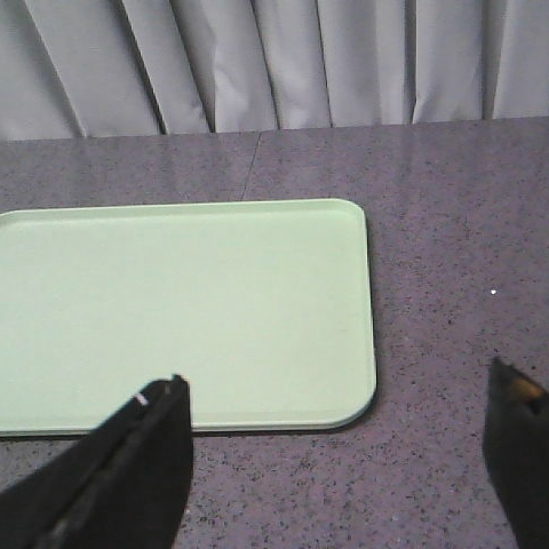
Prompt: I need to line up with the tray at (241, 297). How far sideways?
Response: 7.1 cm left

Prompt: Would the tray remain out ahead of the end effector after it moves 70 cm forward?
Response: no

